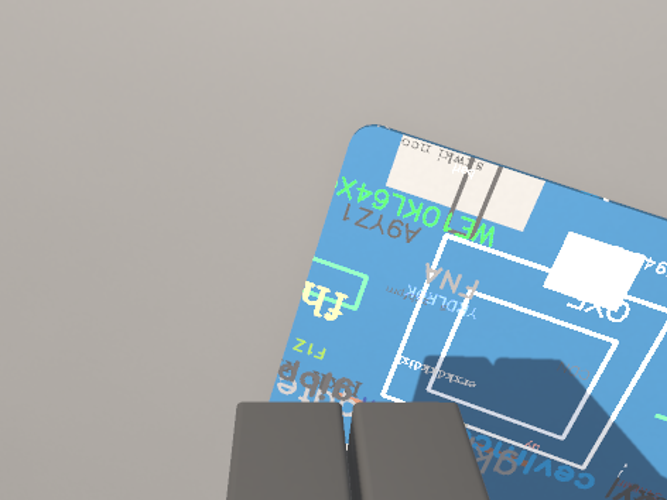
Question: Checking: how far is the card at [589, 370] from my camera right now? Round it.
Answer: Looks like 5 in.

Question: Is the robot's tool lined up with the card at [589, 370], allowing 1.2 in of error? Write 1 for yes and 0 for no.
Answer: 0

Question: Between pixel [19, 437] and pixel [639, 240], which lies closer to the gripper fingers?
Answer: Nearer: pixel [639, 240]

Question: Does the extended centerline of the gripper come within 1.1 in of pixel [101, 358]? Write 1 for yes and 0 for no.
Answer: 0

